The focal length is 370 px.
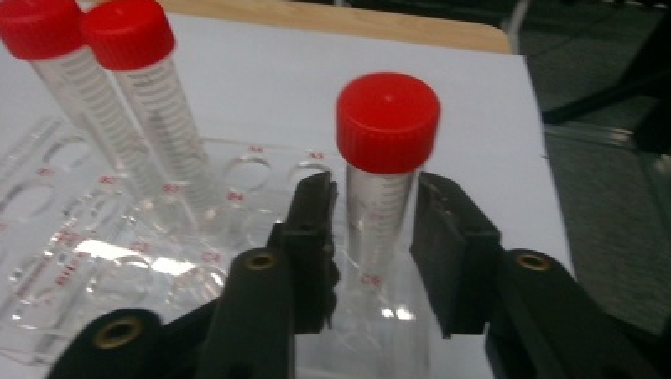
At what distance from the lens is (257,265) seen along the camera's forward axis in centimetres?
6.7

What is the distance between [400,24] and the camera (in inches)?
15.39

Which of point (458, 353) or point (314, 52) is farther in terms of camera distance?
point (314, 52)

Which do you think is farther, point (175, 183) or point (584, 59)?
point (584, 59)

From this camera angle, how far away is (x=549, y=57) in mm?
1460

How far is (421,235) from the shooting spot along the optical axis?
0.092m

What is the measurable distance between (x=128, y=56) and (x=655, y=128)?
1412 millimetres

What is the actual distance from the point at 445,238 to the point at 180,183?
96mm

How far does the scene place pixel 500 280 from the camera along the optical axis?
0.070m

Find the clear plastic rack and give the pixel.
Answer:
[109, 260]

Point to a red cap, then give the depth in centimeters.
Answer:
[386, 121], 6.8 centimeters

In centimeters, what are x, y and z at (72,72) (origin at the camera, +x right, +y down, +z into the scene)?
(-7.5, -3.3, 10.3)

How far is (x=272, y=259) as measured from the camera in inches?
2.68

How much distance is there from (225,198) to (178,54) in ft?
0.778

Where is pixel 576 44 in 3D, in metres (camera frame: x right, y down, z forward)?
(1.032, -0.623, 1.535)

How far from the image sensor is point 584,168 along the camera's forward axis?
1104 mm

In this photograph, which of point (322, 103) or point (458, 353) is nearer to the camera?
point (458, 353)

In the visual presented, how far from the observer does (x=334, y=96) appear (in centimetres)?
27.8

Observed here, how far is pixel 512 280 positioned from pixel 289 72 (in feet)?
0.875
